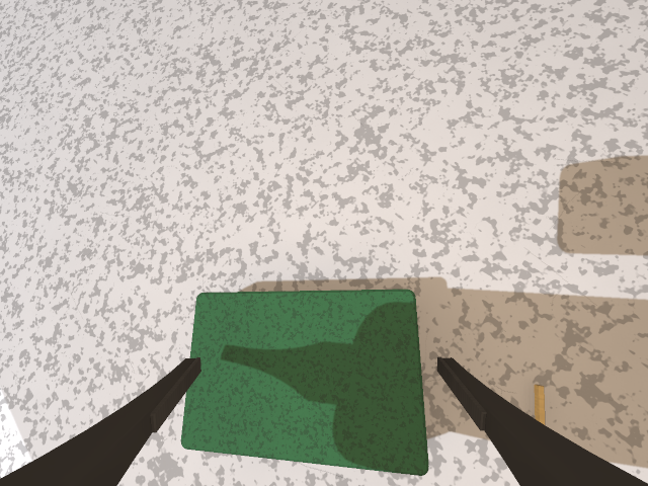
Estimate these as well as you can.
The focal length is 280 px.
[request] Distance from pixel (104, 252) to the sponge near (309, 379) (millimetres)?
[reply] ~164 millimetres
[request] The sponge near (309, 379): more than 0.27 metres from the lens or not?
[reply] No
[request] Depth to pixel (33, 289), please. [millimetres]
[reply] ~189 millimetres
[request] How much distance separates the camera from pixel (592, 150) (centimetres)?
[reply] ~13.6 centimetres
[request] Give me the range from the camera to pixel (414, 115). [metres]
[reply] ~0.160 metres
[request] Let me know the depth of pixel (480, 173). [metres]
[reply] ~0.145 metres
